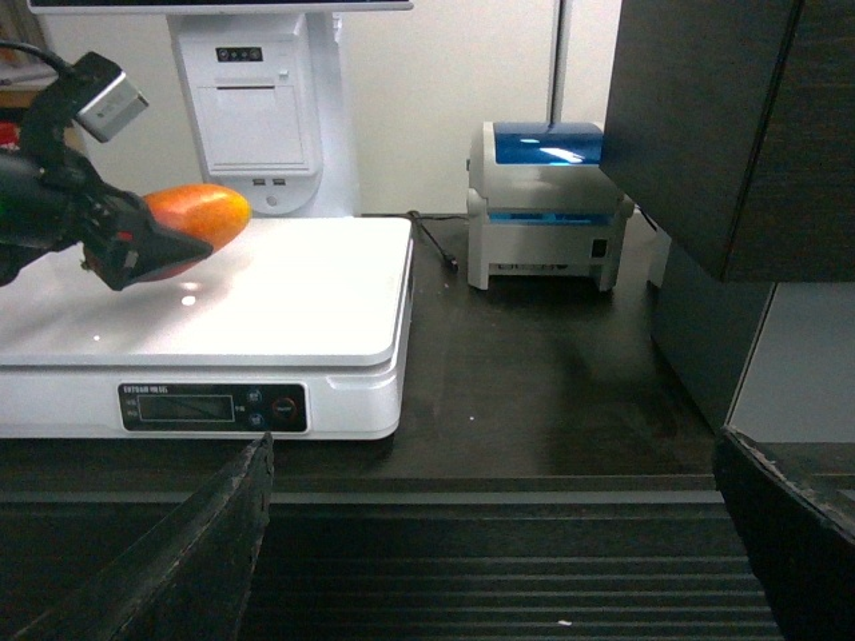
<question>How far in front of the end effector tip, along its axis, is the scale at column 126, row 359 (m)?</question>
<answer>about 0.226 m</answer>
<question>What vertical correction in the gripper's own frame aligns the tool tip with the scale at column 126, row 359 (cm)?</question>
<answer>down 13.0 cm</answer>
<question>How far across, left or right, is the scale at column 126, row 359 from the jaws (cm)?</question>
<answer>left 22.5 cm</answer>
